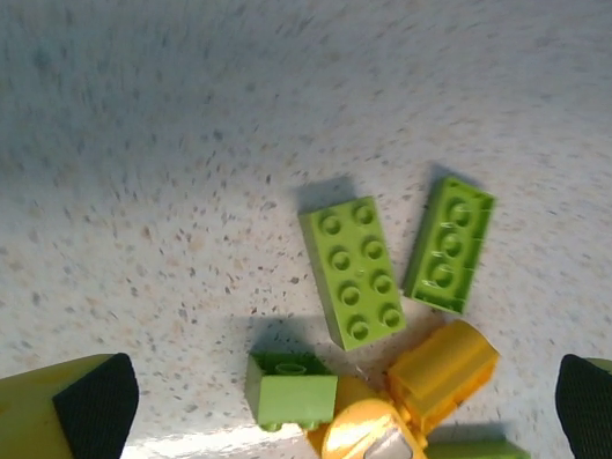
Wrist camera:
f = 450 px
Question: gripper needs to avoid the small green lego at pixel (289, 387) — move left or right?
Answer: right

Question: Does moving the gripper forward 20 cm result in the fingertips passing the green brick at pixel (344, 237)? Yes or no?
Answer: Yes.

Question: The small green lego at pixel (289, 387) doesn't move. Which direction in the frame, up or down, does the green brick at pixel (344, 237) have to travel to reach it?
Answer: down

